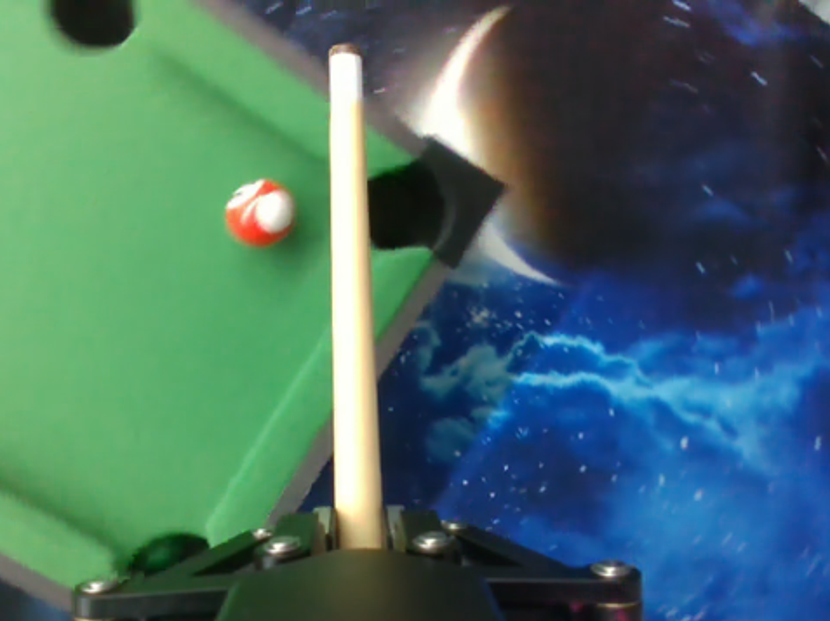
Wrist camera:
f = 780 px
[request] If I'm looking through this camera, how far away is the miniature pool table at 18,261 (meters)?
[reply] about 0.309 m
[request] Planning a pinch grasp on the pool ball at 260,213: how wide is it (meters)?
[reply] about 0.027 m
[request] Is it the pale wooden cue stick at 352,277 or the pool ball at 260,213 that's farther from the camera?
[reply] the pool ball
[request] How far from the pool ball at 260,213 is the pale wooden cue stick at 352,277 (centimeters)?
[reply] about 11.8 cm
